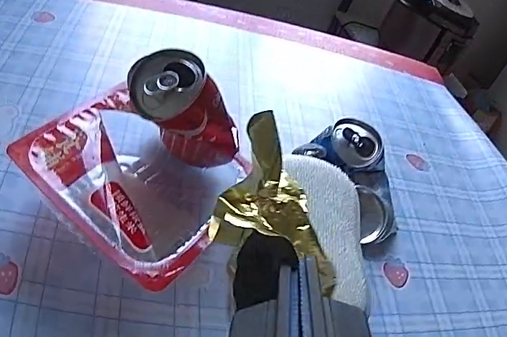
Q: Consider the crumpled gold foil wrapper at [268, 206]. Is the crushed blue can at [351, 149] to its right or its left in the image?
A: right
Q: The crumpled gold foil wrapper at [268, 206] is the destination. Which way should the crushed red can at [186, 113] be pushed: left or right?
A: right
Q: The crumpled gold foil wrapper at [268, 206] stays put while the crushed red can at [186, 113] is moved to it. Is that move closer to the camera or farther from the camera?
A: closer
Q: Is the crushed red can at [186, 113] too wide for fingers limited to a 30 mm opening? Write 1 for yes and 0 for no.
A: 1
